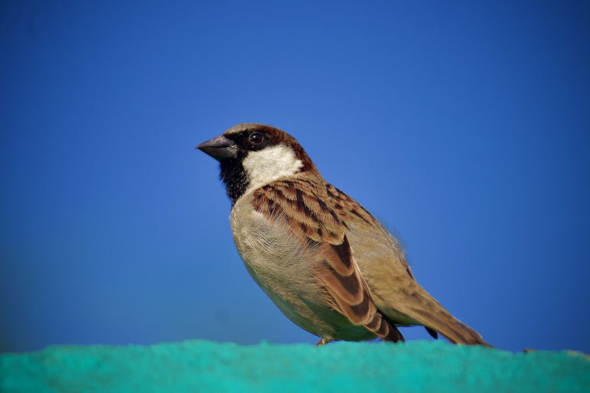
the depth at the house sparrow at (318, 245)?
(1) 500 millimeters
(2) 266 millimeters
2
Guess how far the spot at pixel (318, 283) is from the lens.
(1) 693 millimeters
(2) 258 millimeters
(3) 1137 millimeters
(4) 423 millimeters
2
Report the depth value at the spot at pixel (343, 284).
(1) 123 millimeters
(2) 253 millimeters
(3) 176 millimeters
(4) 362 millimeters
2
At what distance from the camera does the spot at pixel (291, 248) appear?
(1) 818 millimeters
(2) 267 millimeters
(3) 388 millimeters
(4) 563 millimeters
2
